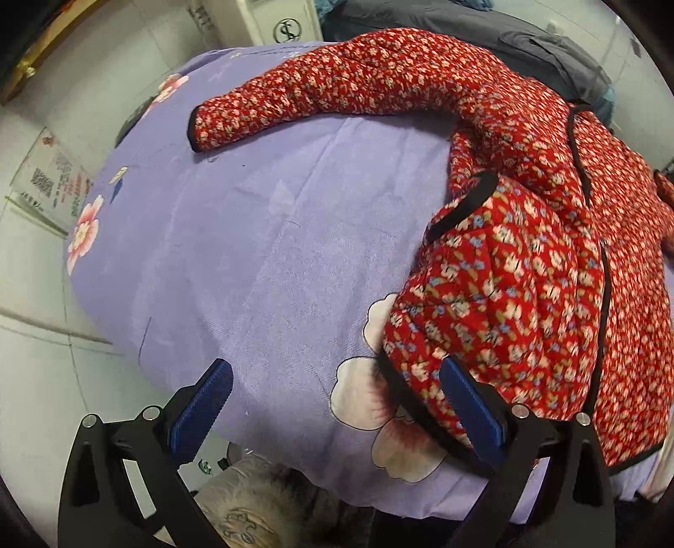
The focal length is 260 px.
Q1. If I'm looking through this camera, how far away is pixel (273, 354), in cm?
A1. 20.9 centimeters

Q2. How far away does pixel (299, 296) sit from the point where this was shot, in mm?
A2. 221 millimeters

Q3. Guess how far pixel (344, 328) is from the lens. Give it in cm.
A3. 20.7 centimeters

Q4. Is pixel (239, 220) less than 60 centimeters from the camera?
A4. yes

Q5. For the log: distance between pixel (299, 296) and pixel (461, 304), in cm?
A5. 13.4 centimeters

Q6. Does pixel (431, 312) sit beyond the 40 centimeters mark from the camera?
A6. no

